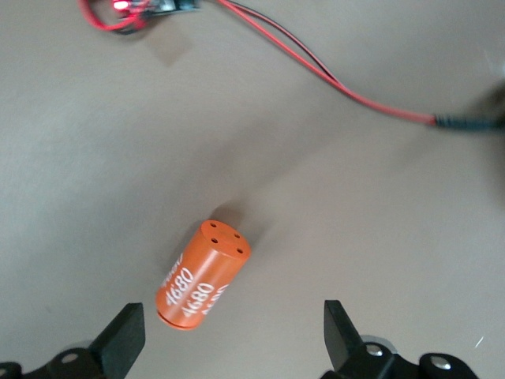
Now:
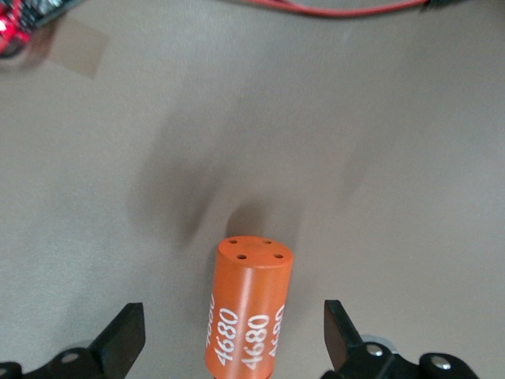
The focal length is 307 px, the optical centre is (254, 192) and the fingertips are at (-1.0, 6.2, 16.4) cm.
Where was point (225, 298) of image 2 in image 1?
[189, 262]
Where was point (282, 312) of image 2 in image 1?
[224, 288]
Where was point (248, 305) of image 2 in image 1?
[203, 274]
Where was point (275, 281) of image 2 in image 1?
[229, 267]
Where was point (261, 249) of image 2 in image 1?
[230, 240]
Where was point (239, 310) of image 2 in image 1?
[195, 275]
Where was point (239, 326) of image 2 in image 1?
[191, 285]
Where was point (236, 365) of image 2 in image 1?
[176, 308]
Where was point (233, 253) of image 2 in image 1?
[209, 234]
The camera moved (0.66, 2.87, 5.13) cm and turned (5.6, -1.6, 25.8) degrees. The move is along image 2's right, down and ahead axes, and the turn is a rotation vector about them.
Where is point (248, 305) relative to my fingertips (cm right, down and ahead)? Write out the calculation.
Match in image 1: (203, 274)
Lens distortion: small
Without the rotation = (203, 274) rotated by (-5.6, 1.6, -25.8) degrees = (259, 319)
Disparity in y = 319 - 305 = 14 px
Pixels from centre = 319 - 192 = 127 px
Depth = (focal length * move down - pixels from centre * move ahead) / disparity = (307 * 2.87 - 127 * 5.13) / 14 = (881.09 - 651.51) / 14 = 229.58 / 14 = 16.4 cm
Right of the camera = (x - centre x) * depth / focal length = (248 - 254) * 16.4 / 307 = -0.3 cm
Down from the camera = (y - centre y) * depth / focal length = (305 - 192) * 16.4 / 307 = 6.0 cm
From the fingertips = (right, down, depth) - fingertips = (-0.3, 6.0, 16.4) - (-1.0, 6.2, 16.4) = (0.7, -0.2, 0.0) cm
Between the fingers? yes
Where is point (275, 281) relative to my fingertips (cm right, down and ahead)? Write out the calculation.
Match in image 1: (229, 267)
Lens distortion: small
Without the rotation = (229, 267) rotated by (-5.6, 1.6, -25.8) degrees = (280, 300)
Disparity in y = 300 - 281 = 19 px
Pixels from centre = 300 - 192 = 108 px
Depth = (focal length * move down - pixels from centre * move ahead) / disparity = (307 * 2.87 - 108 * 5.13) / 19 = (881.09 - 554.04) / 19 = 327.05 / 19 = 17.2 cm
Right of the camera = (x - centre x) * depth / focal length = (275 - 254) * 17.2 / 307 = 1.2 cm
Down from the camera = (y - centre y) * depth / focal length = (281 - 192) * 17.2 / 307 = 5.0 cm
From the fingertips = (right, down, depth) - fingertips = (1.2, 5.0, 17.2) - (-1.0, 6.2, 16.4) = (2.2, -1.2, 0.8) cm
Between the fingers? maybe
